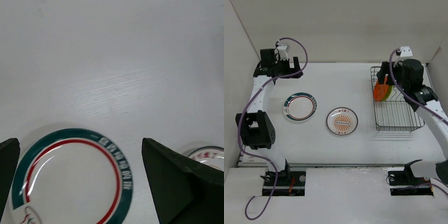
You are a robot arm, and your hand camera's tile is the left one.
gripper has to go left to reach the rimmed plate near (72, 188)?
Yes.
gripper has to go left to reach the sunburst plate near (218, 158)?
No.
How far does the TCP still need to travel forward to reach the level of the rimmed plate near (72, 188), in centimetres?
4.6 centimetres.
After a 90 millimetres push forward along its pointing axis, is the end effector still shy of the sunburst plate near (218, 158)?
Yes.
